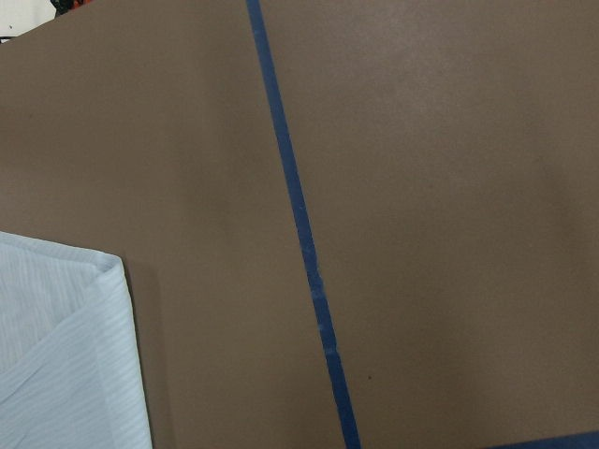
Identify the one closer to the camera: the spot at (377, 373) or the spot at (34, 30).
A) the spot at (377, 373) B) the spot at (34, 30)
A

Could you check if the spot at (489, 111) is closer to the camera than 20cm?
A) No B) Yes
A

Estimate depth: the spot at (304, 124).
A) 31cm B) 17cm
A

Give me the direct distance from the spot at (47, 313) to the spot at (326, 267).
A) 13cm B) 23cm C) 43cm D) 79cm
B

how far the spot at (34, 30) from the spot at (330, 155)
A) 103cm B) 192cm C) 56cm D) 30cm
D

What's the distance from my viewpoint to the spot at (330, 155)?
A) 17cm B) 30cm C) 56cm
B

